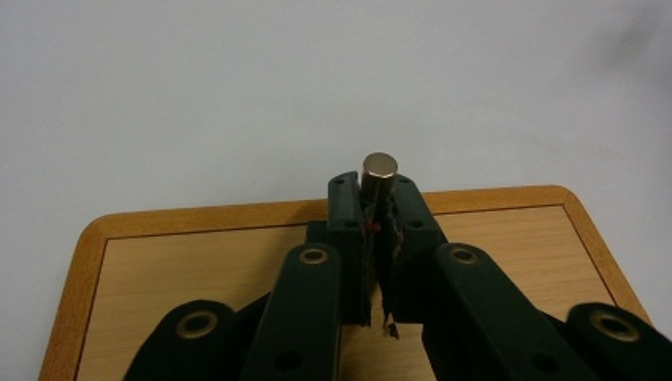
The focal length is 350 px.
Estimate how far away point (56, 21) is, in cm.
18.7
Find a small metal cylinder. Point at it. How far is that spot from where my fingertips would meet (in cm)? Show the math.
Where the fingertips would meet: pixel (365, 213), depth ≈ 11.4 cm
Small metal cylinder: pixel (379, 172), depth ≈ 8.3 cm
Forward = object depth - fingertip depth = 8.3 - 11.4 = -3.1 cm
Right of the fingertips ≈ 0.1 cm
Down from the fingertips ≈ -1.2 cm
Distance = √(forward² + right² + down²) = √((-3.1)² + 0.1² + (-1.2)²) = 3.3 cm
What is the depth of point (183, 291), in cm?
9.8
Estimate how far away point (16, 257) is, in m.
0.119
